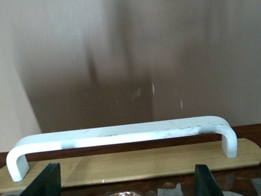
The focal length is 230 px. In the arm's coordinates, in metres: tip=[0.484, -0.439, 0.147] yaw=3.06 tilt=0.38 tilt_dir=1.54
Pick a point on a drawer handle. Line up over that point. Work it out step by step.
Drawer handle: pixel (122, 137)
Going straight down, the gripper lands at: (131, 78)
Offset right in the picture: about -0.004 m
Offset up in the picture: about 0.019 m, ignoring height (the point only appears below the landing spot because of the viewpoint)
Picture right, in the arm's axes = (cos(yaw), sin(yaw)) = (cos(3.06), sin(3.06)) = (-0.997, 0.082)
Picture up, in the arm's axes = (-sin(yaw), cos(yaw)) = (-0.082, -0.997)
Move = offset right * picture right + offset up * picture up = -0.004 * (-0.997, 0.082) + 0.019 * (-0.082, -0.997) = (0.002, -0.019) m
Target = tip + move = (0.484, -0.439) + (0.002, -0.019) = (0.486, -0.458) m
Distance to move = sqrt(0.002^2 + (-0.019)^2) = 0.019 m
Lined up before moving (within 0.02 m)? 0.019 < 0.02, so yes
